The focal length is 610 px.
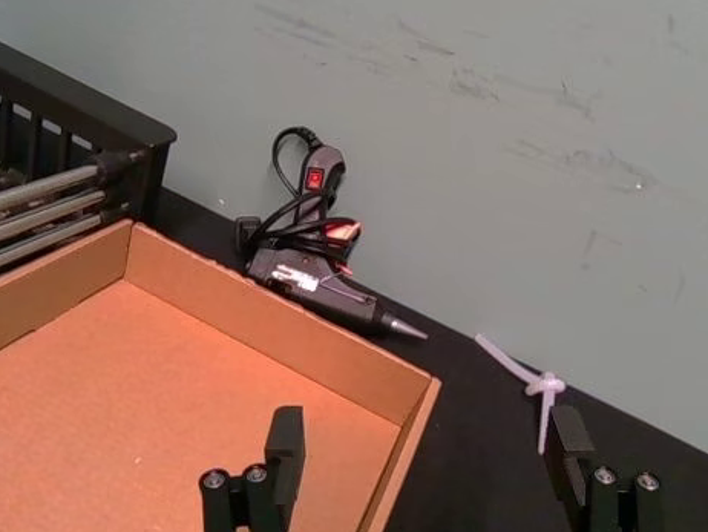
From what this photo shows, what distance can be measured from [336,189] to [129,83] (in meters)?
0.18

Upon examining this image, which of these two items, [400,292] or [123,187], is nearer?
[123,187]

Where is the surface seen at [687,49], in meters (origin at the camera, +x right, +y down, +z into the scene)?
(0.186, -0.121, 0.316)

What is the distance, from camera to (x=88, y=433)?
281mm

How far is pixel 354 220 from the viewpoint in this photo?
1.427 feet

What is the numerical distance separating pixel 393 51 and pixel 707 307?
0.26 m

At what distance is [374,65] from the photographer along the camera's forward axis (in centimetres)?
38.5

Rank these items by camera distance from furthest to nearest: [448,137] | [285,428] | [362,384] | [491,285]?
[491,285] → [448,137] → [362,384] → [285,428]

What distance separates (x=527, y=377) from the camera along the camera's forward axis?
1.331ft

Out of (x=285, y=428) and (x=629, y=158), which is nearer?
(x=285, y=428)

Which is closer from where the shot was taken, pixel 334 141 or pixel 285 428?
pixel 285 428

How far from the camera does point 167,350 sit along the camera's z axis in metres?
0.34

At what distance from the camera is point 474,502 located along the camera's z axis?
0.31m

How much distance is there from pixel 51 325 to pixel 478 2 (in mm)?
298

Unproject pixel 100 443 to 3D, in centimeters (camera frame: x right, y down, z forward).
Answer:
(-11.1, 7.8, 27.8)

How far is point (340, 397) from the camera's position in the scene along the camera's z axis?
34.8cm

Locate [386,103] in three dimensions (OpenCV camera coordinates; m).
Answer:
(0.022, -0.107, 0.392)

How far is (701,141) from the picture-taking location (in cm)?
33.2

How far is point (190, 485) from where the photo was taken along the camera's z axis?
0.897ft

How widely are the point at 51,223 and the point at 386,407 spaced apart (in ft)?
0.66

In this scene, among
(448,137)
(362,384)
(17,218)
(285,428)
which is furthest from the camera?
(448,137)

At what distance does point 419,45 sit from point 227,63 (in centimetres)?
14.1

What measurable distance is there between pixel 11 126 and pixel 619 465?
43.3 cm
